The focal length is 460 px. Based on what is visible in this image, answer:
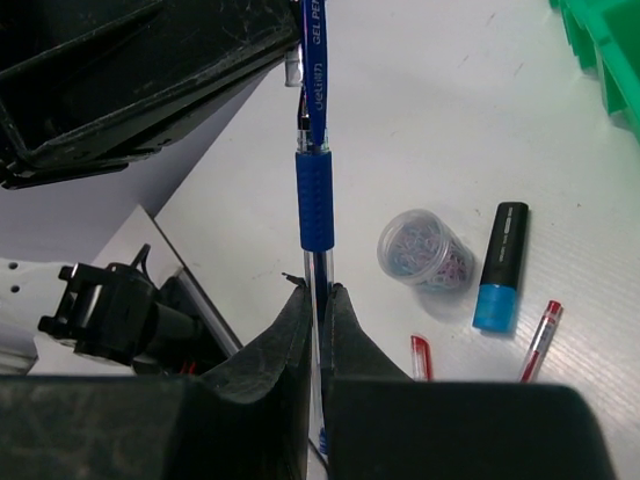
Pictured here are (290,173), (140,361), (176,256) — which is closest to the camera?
(140,361)

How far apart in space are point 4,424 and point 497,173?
40.0cm

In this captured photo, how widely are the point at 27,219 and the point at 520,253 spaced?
0.64 m

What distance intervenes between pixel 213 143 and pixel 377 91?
279 millimetres

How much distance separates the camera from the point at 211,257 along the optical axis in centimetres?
56.9

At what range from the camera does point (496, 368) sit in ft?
1.05

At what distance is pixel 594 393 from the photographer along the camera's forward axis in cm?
27.8

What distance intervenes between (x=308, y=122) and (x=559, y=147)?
31.3 centimetres

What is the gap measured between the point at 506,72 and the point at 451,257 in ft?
0.69

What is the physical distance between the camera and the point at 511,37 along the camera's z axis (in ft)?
1.45

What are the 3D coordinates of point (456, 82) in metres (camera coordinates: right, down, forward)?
(0.139, -0.160, 0.457)

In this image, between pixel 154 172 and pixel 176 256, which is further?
pixel 154 172

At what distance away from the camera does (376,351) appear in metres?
0.09

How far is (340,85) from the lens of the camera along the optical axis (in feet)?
1.86

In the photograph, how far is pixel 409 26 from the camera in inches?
21.23

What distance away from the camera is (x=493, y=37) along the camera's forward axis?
45.5 cm

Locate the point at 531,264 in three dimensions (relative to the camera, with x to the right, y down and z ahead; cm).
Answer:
(15.9, 1.9, 33.5)

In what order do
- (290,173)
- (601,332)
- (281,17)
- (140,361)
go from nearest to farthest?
1. (281,17)
2. (601,332)
3. (140,361)
4. (290,173)

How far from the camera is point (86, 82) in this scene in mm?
130

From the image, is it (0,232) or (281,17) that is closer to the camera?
(281,17)

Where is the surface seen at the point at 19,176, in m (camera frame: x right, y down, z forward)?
(-0.088, -0.019, 0.136)

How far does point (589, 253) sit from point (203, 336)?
377mm

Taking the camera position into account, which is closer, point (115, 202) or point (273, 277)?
point (273, 277)
